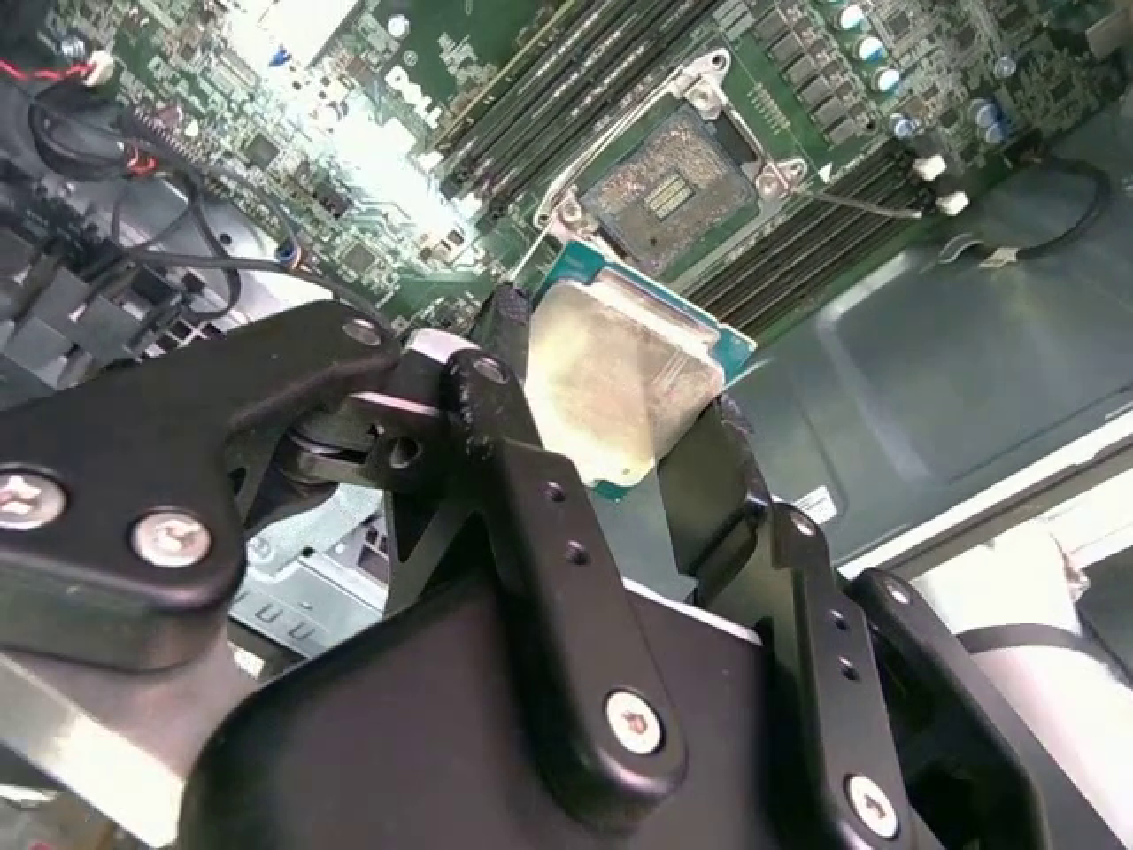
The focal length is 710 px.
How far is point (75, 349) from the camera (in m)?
0.265
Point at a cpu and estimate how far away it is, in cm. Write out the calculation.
Pixel: (620, 379)
Edges: (529, 325), (690, 425)
Size in pixels = √((690 − 529)² + (425 − 325)²) = 190 px
Real size ≈ 4.1 cm
Distance = focal length × real size / size in pixels = 710 × 4.1 / 190 = 15.3 cm
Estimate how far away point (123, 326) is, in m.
0.259
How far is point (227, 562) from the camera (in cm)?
6.1
